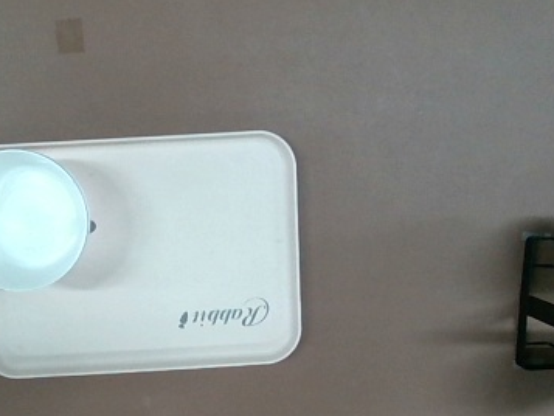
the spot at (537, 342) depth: 61 cm.
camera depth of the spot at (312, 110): 57 cm.
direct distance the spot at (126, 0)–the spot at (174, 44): 6 cm.
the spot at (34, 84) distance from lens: 53 cm.
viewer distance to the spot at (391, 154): 58 cm.
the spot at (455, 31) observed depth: 58 cm.
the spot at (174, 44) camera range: 55 cm.
